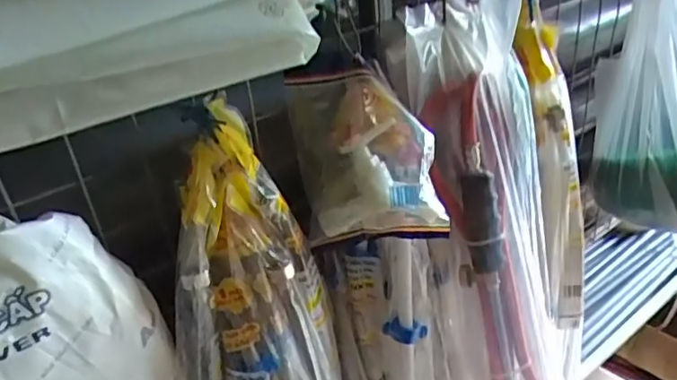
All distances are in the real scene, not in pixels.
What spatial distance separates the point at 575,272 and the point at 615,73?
0.323 metres

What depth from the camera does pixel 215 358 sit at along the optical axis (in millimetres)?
496

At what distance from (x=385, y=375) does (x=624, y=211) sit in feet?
1.405

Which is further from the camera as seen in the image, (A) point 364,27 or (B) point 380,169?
(A) point 364,27

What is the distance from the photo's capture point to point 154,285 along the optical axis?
0.506 meters

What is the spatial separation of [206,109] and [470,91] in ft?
0.855

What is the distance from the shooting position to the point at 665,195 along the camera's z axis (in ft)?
2.588

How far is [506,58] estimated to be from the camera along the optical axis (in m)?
0.595

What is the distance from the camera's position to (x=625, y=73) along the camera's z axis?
791 mm

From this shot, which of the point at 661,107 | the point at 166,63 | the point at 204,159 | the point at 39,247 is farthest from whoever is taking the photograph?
the point at 661,107

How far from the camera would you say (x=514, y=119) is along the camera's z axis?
58.3 cm

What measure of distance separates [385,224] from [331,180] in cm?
6.4

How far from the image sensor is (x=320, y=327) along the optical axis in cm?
54.8

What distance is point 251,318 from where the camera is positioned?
0.494 metres

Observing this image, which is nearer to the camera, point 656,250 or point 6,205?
point 6,205

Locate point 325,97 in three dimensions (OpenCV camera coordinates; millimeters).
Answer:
(-12, -86, 532)

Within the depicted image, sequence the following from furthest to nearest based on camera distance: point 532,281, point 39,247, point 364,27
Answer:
point 532,281 → point 364,27 → point 39,247

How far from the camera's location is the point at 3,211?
0.408 metres

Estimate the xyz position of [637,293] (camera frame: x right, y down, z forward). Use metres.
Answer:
(0.777, 0.270, 1.493)

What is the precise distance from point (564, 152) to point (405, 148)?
0.876 ft

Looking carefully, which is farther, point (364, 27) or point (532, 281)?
point (532, 281)

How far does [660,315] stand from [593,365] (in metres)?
0.287

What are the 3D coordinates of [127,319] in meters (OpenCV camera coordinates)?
(-0.167, 0.102, 0.452)
